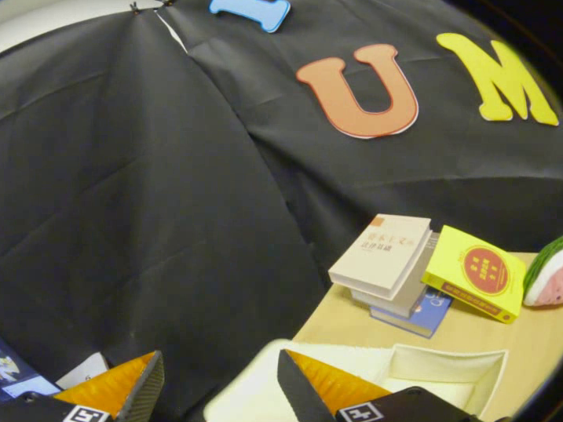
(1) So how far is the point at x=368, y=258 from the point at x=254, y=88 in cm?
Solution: Close to 69.3 cm.
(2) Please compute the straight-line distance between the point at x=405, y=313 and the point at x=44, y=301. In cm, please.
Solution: About 95.3 cm.
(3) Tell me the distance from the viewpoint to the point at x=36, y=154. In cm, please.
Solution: The depth is 43.2 cm.
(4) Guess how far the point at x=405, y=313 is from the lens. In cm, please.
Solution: Roughly 43.4 cm from the viewpoint.
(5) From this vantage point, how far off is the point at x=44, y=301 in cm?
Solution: 44.3 cm, roughly.
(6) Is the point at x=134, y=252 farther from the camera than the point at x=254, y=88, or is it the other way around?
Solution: The point at x=254, y=88 is deeper.
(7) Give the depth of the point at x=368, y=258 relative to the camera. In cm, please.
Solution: Maybe 56.6 cm.
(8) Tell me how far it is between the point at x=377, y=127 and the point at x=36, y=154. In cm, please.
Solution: Somewhere around 96.0 cm.
